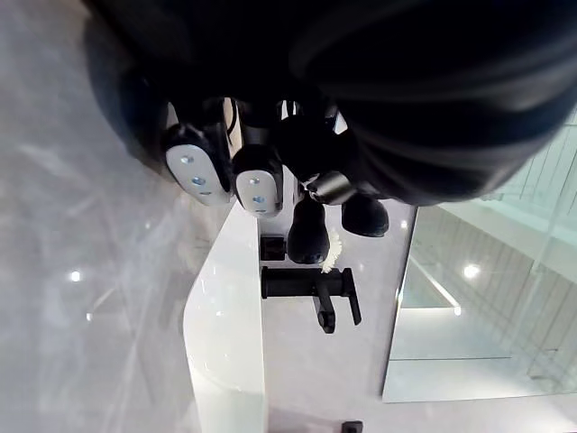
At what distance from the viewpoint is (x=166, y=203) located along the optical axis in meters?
0.098

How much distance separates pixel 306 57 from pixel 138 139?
53mm

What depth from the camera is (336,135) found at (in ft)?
0.269

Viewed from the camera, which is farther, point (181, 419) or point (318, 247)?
point (181, 419)

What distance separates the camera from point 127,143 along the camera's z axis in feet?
0.235

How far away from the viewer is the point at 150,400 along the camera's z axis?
0.098m

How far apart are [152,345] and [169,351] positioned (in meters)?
0.017

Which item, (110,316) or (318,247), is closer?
(110,316)

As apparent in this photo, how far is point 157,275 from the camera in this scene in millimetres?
95

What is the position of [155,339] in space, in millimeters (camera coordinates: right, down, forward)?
(-49, 38, 92)

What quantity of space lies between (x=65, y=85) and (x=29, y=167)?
0.058ft

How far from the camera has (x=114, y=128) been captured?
6.6 centimetres

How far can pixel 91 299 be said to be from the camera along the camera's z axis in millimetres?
64

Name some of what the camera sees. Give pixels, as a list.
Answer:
- black faucet (311, 289)

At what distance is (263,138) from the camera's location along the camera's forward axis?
0.096 m

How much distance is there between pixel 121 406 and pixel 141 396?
0.016 m

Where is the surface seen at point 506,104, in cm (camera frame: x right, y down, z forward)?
(3.4, -2.0, 4.4)

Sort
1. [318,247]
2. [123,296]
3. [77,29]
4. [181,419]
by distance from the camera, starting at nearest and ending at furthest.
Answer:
[77,29] → [123,296] → [318,247] → [181,419]
